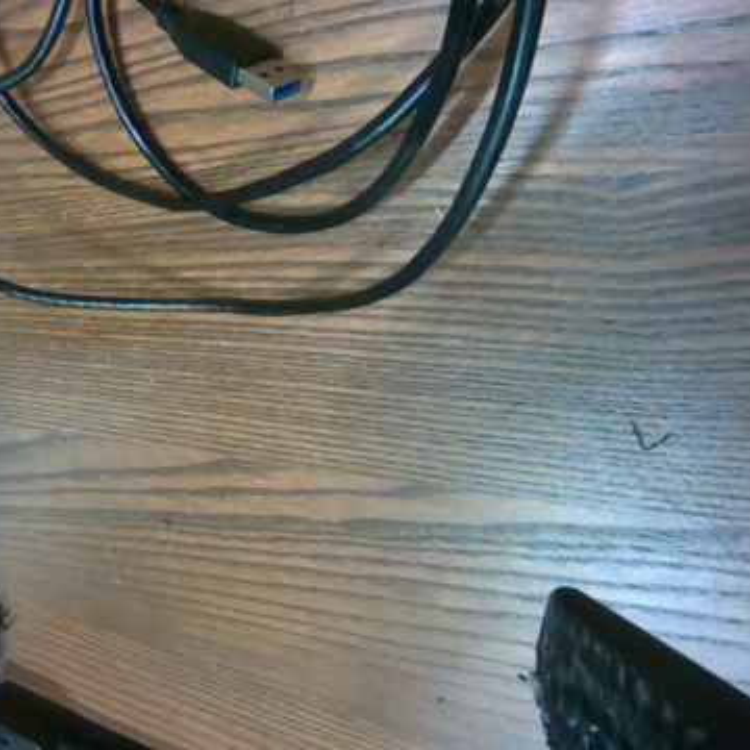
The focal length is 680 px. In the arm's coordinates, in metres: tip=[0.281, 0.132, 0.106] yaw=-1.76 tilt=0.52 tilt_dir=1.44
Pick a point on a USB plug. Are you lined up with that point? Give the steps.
USB plug: pixel (221, 44)
Spot straight below the gripper: (492, 335)
Offset right in the picture ≈ -0.083 m
Offset up in the picture ≈ 0.073 m
Picture right, in the arm's axes = (cos(yaw), sin(yaw)) = (cos(-1.76), sin(-1.76)) = (-0.188, -0.982)
Picture up, in the arm's axes = (-sin(yaw), cos(yaw)) = (0.982, -0.188)
Move = offset right · picture right + offset up · picture up = -0.083 · (-0.188, -0.982) + 0.073 · (0.982, -0.188) = (0.087, 0.068) m
Target = tip + move = (0.281, 0.132) + (0.087, 0.068) = (0.368, 0.200) m
Distance to move = √(0.087² + 0.068²) = 0.110 m
Lined up (within 0.02 m)? 0.110 ≥ 0.02, so no
